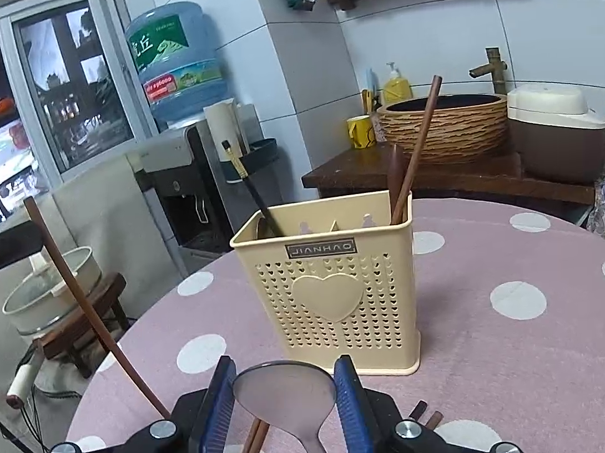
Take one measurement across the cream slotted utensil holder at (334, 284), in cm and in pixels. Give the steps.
True size: about 13.1 cm
Edge pixels: (256, 291), (414, 281)
Apparent size = sqrt((414 - 256)^2 + (291 - 281)^2) = 158 px
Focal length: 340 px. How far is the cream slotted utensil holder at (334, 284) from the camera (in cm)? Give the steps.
Distance from the camera = focal length * true size / apparent size = 340 * 13.1 / 158 = 28.2 cm
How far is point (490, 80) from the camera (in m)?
0.816
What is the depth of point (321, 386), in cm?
11.9
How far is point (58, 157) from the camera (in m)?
0.918
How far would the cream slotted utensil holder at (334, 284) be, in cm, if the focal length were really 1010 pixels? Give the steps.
Distance from the camera = focal length * true size / apparent size = 1010 * 13.1 / 158 = 83.7 cm
